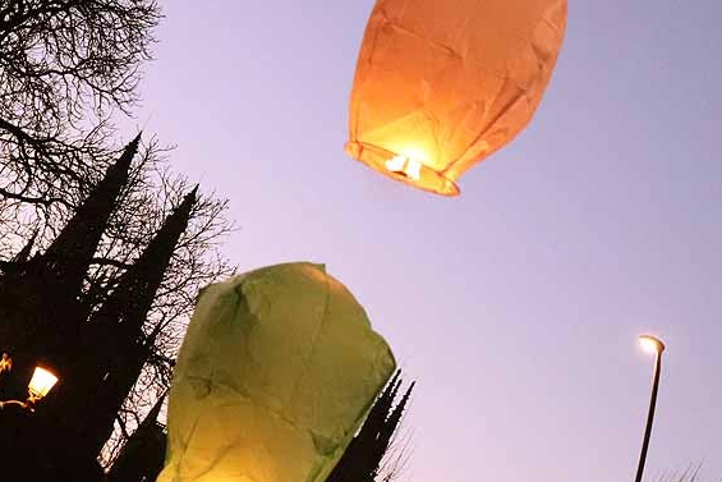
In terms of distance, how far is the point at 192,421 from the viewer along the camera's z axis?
245 inches

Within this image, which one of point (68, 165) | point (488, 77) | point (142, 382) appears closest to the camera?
point (488, 77)

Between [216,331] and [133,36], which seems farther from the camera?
[133,36]

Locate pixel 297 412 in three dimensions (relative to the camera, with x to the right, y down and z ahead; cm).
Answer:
(-29, 78, 607)

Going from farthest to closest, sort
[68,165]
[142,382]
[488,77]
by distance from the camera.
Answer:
[142,382] → [68,165] → [488,77]

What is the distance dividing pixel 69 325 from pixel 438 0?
750 inches

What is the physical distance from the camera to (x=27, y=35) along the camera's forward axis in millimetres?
20993

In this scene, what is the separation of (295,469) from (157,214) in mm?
16273

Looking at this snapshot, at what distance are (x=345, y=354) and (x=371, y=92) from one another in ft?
3.97

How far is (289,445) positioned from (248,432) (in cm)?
19

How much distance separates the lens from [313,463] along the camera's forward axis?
620 centimetres

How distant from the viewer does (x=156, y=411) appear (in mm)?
34958

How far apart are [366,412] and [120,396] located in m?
23.5

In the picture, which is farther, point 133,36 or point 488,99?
point 133,36

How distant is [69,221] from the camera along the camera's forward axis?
2126cm

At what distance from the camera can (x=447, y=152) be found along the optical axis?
20.1ft

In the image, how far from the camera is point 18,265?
20342mm

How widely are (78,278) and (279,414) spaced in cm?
1633

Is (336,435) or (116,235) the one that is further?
(116,235)

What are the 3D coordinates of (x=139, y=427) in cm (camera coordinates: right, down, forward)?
(-424, 359, 2546)

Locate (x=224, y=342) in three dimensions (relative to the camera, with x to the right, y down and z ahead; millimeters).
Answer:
(-628, 464, 6113)

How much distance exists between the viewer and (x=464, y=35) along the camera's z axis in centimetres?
602

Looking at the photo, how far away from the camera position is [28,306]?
851 inches
